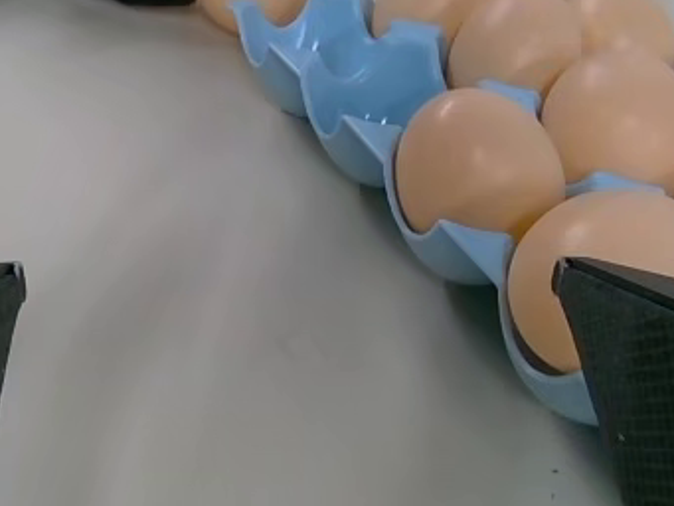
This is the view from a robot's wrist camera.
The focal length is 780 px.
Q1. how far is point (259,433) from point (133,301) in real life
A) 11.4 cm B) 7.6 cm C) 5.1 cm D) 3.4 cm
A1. C

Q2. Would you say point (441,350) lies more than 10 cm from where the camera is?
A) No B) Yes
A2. B

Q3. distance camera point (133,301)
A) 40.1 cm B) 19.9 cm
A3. B

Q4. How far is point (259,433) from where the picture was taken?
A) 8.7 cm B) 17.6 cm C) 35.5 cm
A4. B

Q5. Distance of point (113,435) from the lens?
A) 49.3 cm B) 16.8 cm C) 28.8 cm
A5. B

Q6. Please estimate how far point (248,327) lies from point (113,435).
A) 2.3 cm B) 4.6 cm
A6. B

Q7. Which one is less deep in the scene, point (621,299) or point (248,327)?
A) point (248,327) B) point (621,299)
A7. B

